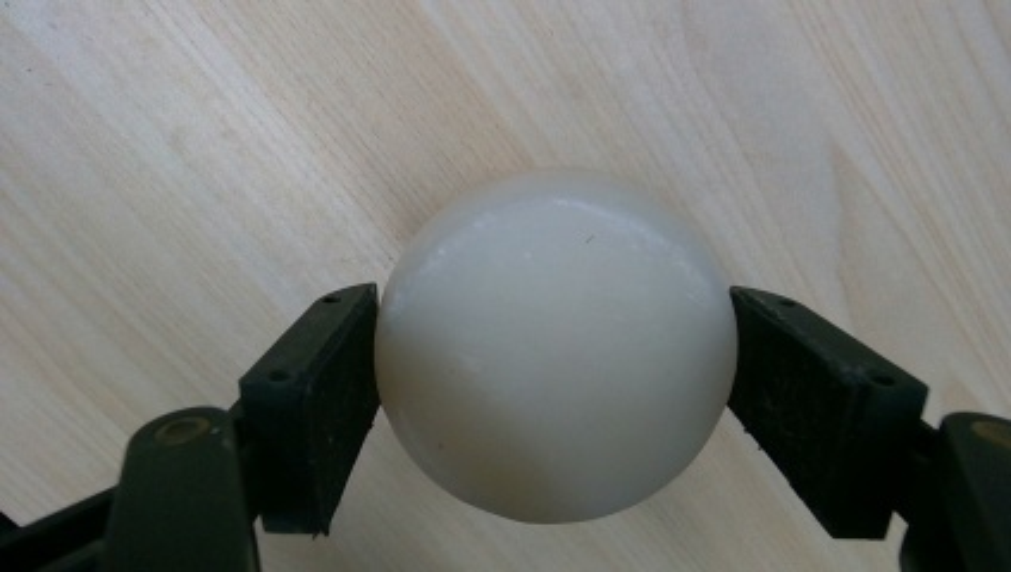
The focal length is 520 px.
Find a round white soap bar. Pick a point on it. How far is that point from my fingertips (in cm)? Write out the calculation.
Where the fingertips would meet: pixel (545, 315), depth ≈ 11.2 cm
Round white soap bar: pixel (556, 334), depth ≈ 7.8 cm
Forward = object depth − fingertip depth = 7.8 − 11.2 = -3.4 cm
Right of the fingertips ≈ -0.1 cm
Down from the fingertips ≈ 0.1 cm
Straight-line distance = √(forward² + right² + down²) = √((-3.4)² + (-0.1)² + 0.1²) = 3.4 cm
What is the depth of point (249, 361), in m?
0.15
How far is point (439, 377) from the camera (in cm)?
8.1
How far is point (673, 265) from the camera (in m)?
0.08
